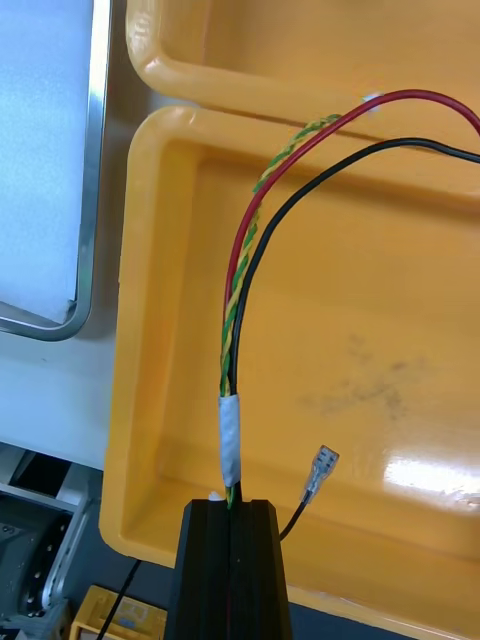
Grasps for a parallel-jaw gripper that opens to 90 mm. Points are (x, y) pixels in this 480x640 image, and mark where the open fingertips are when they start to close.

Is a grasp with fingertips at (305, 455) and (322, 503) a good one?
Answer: No

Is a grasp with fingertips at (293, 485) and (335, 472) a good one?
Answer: No

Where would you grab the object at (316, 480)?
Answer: [[293, 470], [335, 488]]

